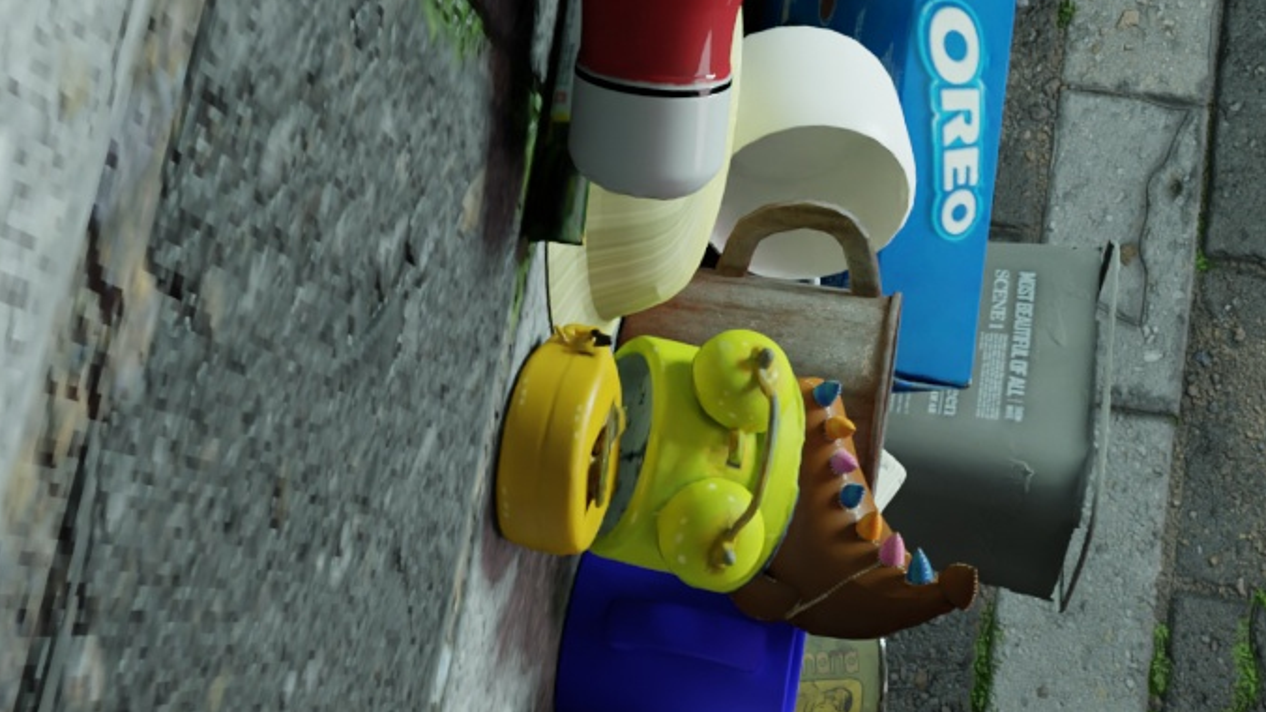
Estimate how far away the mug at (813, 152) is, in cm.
72.8
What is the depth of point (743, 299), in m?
0.637
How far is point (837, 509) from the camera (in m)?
0.560
